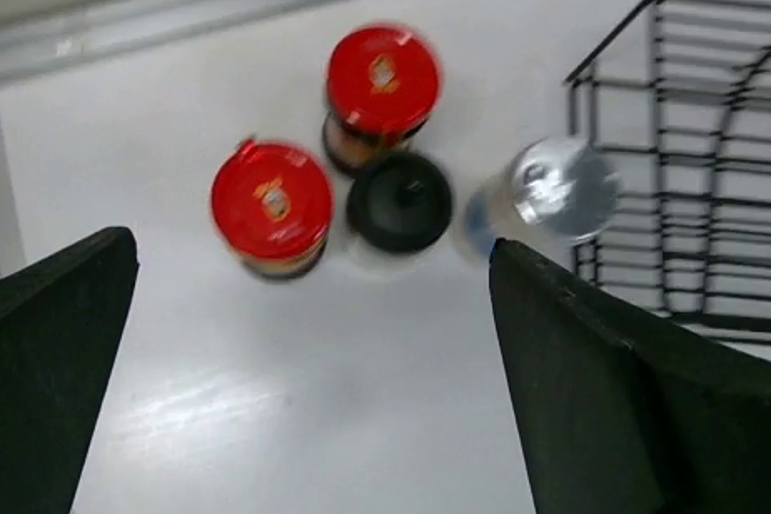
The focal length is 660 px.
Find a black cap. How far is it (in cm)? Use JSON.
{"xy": [399, 202], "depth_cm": 37.0}
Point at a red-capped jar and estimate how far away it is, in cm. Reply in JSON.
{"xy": [271, 197], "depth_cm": 33.7}
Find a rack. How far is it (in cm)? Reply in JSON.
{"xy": [726, 102], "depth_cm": 51.2}
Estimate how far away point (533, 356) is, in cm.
11.5
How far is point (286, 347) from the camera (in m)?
0.454
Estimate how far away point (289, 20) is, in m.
0.514
